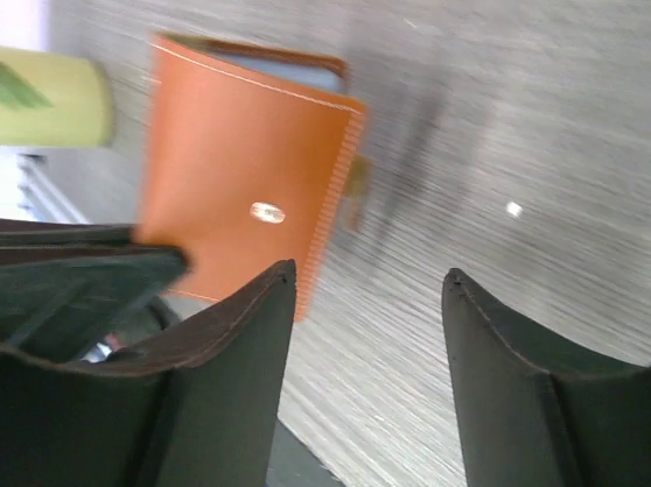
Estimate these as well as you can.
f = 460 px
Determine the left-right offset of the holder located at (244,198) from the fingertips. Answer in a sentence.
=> The side-to-side move that centers the gripper on the holder located at (244,198) is 4.7 centimetres to the left.
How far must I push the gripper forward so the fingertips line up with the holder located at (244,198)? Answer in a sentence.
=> To be level with the holder located at (244,198), the gripper must still advance 3.4 centimetres.
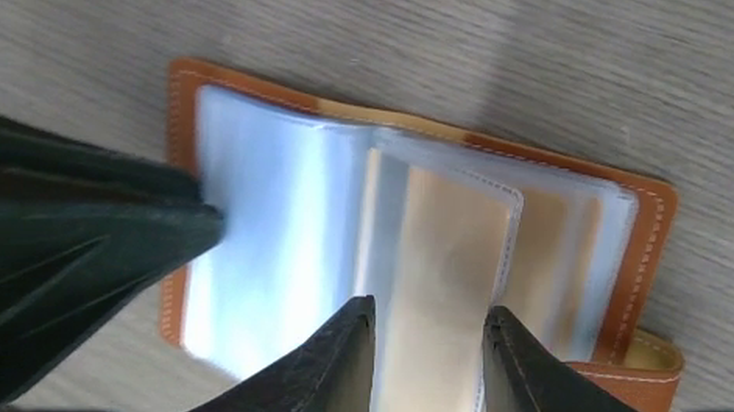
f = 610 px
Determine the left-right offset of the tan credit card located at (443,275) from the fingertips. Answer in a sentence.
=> The side-to-side move that centers the gripper on the tan credit card located at (443,275) is 0.4 centimetres to the right.
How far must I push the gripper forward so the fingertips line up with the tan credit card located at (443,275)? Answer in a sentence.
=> To be level with the tan credit card located at (443,275), the gripper must still advance 1.3 centimetres.
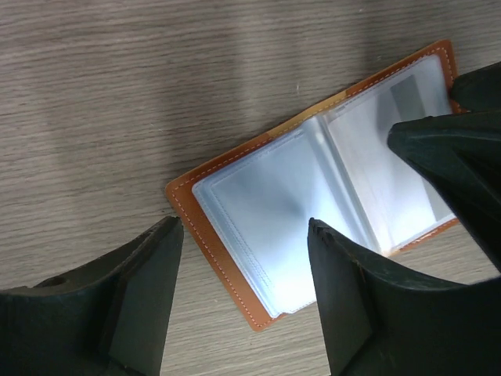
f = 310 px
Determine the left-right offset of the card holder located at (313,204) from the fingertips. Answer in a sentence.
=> The side-to-side move that centers the gripper on the card holder located at (313,204) is 3.6 centimetres to the right.
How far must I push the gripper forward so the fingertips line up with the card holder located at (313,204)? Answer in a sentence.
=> To be level with the card holder located at (313,204), the gripper must still advance 1.5 centimetres.
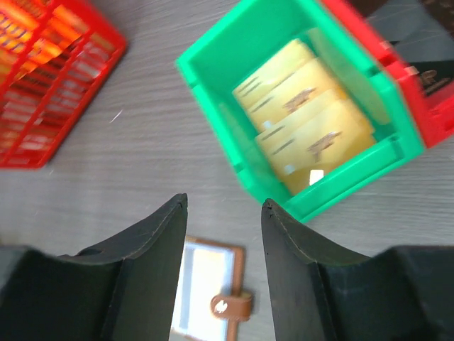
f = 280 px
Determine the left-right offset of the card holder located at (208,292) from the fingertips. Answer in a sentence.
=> The side-to-side move that centers the gripper on the card holder located at (208,292) is 1.7 centimetres to the left.
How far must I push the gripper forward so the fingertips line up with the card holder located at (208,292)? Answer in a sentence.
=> To be level with the card holder located at (208,292), the gripper must still advance 0.5 centimetres.
